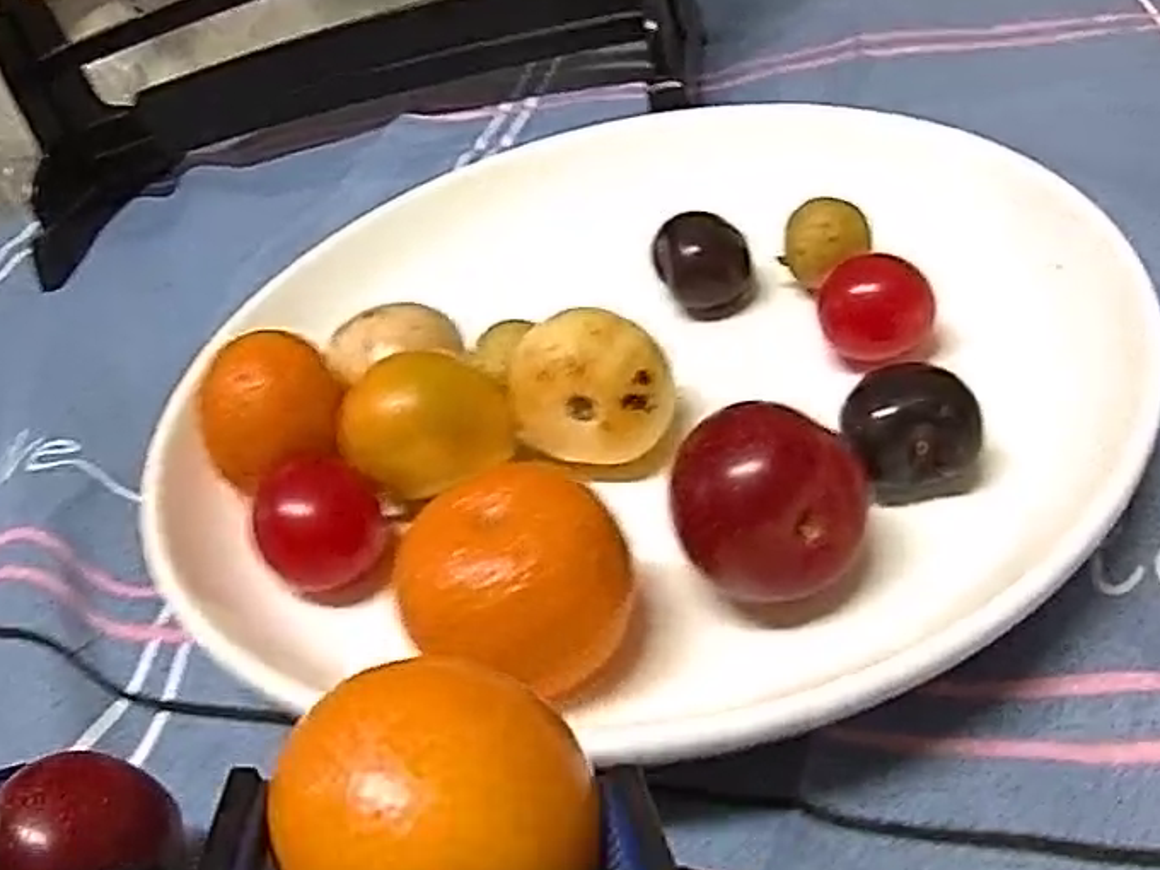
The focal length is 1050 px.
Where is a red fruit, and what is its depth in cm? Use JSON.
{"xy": [773, 500], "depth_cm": 18.4}
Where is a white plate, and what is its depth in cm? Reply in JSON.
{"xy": [1048, 307], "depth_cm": 22.8}
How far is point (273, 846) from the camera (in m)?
0.114
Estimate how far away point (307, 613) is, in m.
0.242
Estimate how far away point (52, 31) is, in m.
0.529
